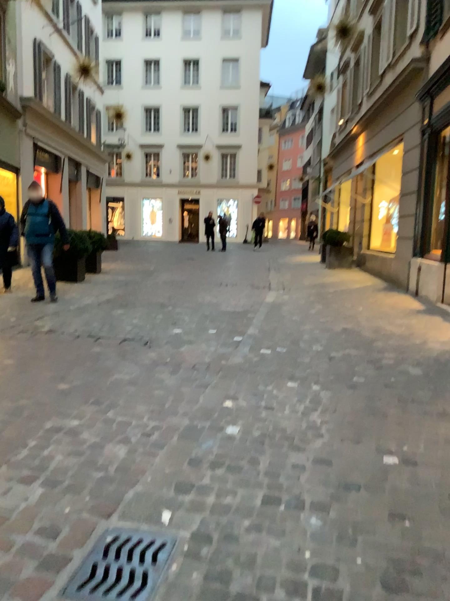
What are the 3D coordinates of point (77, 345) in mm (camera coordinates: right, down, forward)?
(-1467, 511, 4965)

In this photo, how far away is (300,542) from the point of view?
2027 millimetres

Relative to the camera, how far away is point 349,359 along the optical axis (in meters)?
4.76

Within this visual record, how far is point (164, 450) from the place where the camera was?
2807mm

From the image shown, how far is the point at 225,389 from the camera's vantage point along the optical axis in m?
3.85

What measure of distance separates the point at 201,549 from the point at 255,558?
22 cm

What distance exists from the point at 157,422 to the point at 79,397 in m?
0.76

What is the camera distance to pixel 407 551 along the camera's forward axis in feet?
6.45

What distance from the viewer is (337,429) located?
3166 millimetres

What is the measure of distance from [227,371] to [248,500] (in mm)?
2016

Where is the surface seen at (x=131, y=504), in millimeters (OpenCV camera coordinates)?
(-423, 960, 2264)

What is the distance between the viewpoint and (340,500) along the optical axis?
7.69ft

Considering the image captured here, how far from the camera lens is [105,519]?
7.04 feet

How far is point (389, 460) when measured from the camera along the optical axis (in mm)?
2742

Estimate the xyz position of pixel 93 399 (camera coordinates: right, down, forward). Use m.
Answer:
(-0.94, 0.76, 3.57)

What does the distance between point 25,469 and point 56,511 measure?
465mm
